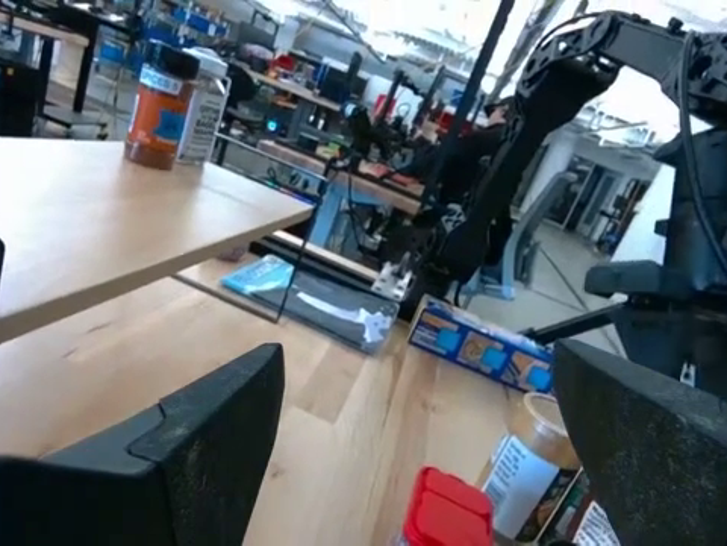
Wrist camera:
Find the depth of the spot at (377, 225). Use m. around 2.789 metres
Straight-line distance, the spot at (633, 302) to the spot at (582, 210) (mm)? around 4074 millimetres
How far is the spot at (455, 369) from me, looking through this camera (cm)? around 65.0 centimetres
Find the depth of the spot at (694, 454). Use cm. around 6.3 centimetres
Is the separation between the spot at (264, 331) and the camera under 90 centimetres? yes
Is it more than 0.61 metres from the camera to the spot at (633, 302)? no
